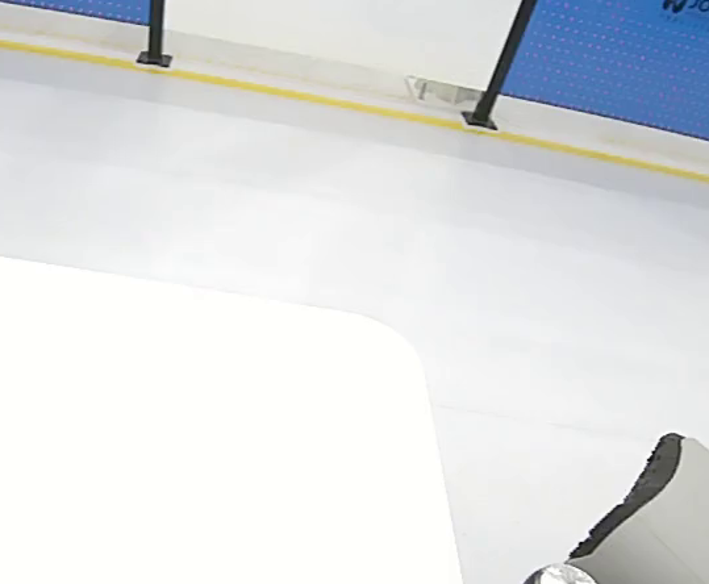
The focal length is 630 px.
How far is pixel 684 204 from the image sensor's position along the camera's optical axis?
2821 millimetres

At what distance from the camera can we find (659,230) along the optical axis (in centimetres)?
254.4

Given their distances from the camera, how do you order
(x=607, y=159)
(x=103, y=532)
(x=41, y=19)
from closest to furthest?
(x=103, y=532) → (x=41, y=19) → (x=607, y=159)

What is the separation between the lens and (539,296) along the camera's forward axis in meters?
1.958

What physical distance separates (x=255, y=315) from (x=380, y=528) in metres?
0.181

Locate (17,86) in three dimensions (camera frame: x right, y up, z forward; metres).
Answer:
(-1.233, 0.741, 2.276)

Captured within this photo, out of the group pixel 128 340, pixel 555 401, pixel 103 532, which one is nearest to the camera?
pixel 103 532

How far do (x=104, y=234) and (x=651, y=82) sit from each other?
7.889ft

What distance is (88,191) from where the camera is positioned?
1.830 m

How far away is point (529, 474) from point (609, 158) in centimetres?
205.2

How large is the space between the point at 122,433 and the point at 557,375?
1483mm

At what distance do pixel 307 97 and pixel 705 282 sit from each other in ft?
5.406

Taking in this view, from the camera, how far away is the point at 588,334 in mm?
1853

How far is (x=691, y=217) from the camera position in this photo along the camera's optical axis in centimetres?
273.3

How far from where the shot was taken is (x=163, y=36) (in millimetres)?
2636

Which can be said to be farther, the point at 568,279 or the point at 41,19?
the point at 41,19

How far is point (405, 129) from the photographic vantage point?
2739 millimetres

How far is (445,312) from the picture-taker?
1766 millimetres

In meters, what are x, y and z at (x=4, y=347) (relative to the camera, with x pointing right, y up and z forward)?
(-0.216, -0.033, 0.361)

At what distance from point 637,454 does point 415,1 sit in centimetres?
193.3

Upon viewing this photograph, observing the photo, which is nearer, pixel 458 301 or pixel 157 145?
pixel 458 301

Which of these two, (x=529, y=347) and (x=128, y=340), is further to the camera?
(x=529, y=347)

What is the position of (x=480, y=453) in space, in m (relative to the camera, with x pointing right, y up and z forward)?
(0.253, -0.351, 1.374)
